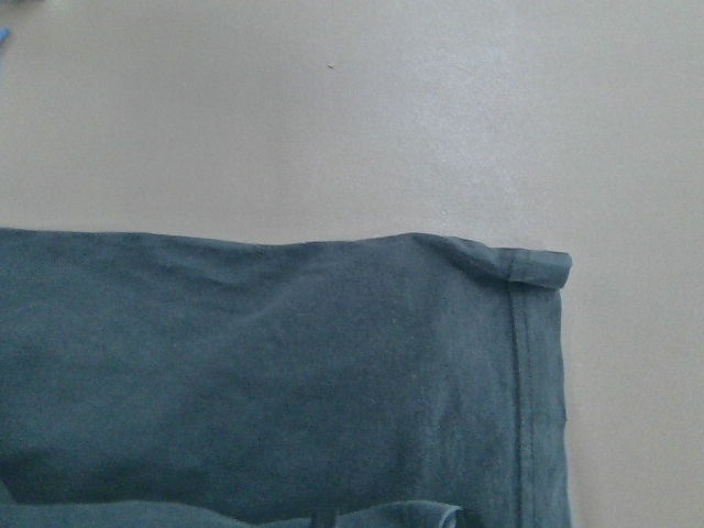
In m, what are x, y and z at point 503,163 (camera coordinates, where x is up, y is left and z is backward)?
(0.050, -0.075, -0.254)

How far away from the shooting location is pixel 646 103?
25.9 centimetres

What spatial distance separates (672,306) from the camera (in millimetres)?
234

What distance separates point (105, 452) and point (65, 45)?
216 mm

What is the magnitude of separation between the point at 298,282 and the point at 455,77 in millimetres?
136

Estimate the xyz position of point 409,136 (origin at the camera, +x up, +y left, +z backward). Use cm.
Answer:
(6.4, -2.9, -25.9)

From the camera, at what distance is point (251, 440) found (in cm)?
21.5

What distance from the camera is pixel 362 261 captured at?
23.2 cm

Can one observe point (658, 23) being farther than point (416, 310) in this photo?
Yes

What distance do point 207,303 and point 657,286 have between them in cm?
20.8

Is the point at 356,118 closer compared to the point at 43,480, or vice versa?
the point at 43,480

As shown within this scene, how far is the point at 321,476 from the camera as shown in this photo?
213 millimetres

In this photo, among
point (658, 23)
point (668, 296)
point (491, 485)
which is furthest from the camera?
point (658, 23)

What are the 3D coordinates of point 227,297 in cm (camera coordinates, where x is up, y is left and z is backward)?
(-1.6, 5.8, -23.4)

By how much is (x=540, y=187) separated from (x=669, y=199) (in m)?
0.06

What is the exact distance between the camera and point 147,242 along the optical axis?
0.24 metres

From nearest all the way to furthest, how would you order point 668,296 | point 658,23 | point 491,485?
point 491,485 → point 668,296 → point 658,23

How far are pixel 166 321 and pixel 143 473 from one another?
0.07 m

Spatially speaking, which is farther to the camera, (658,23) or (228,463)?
(658,23)

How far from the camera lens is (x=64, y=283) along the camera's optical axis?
24.1 cm

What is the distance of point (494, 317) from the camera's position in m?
0.23

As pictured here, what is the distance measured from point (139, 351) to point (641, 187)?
25.0cm

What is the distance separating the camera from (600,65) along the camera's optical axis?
0.27 meters
